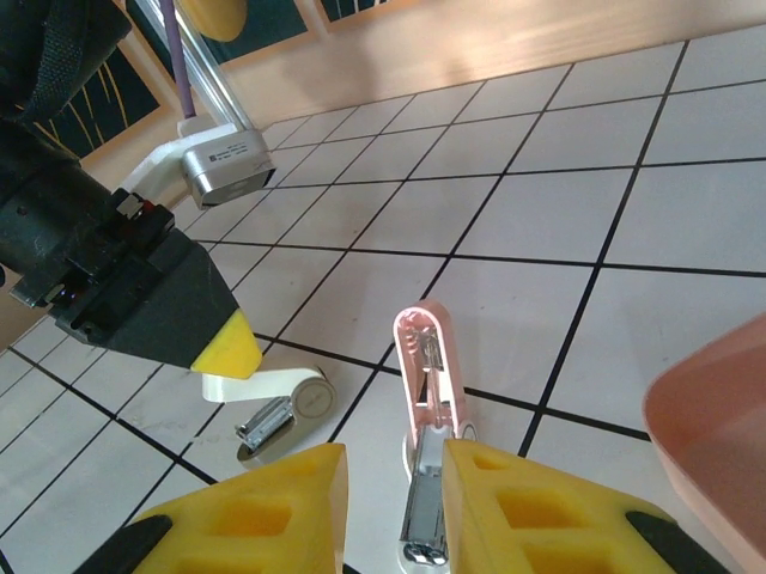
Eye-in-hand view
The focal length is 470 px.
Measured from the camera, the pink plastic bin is 177 millimetres away.
